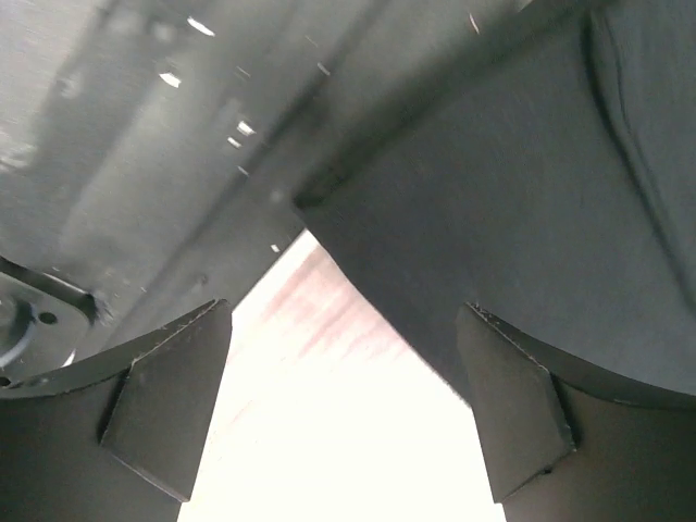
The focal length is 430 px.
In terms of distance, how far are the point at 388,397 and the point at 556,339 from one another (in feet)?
0.303

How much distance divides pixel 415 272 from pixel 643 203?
107mm

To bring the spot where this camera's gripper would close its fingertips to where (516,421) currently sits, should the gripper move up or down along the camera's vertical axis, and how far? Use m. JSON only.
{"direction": "down", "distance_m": 0.019}

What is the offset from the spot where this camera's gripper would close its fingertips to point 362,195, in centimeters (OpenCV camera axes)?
(0.8, -4.3, 1.5)

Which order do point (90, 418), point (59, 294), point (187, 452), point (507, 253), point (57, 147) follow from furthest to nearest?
point (507, 253)
point (59, 294)
point (57, 147)
point (187, 452)
point (90, 418)

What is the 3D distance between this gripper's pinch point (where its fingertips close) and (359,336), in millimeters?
56

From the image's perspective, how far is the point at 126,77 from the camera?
13.4 cm

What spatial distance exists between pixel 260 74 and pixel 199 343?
8.8 cm

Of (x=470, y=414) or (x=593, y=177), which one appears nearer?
(x=593, y=177)

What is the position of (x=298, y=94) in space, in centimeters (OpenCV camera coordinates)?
(-1.8, -5.7, 14.6)

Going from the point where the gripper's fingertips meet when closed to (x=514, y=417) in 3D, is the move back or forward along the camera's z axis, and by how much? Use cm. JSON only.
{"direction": "back", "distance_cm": 5.0}

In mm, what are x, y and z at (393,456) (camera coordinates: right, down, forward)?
(26, 116, 251)

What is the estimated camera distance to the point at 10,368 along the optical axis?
0.582 feet

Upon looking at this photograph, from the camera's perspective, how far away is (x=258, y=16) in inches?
5.18

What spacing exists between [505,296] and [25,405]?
0.604ft

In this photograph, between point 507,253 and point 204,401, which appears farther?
point 507,253

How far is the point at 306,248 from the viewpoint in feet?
0.576

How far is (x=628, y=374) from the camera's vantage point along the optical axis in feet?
0.801

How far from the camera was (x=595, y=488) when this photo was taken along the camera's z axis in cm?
6.9

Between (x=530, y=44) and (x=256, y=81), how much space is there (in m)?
0.094

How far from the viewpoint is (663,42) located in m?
0.152

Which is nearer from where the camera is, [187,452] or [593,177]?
[187,452]

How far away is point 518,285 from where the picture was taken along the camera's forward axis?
0.197m

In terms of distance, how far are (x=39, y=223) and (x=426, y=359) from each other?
6.87 inches

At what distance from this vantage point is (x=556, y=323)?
214mm

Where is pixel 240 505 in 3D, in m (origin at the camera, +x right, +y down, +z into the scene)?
(-0.065, 0.145, 0.251)

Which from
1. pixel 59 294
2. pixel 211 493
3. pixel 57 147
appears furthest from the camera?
pixel 211 493
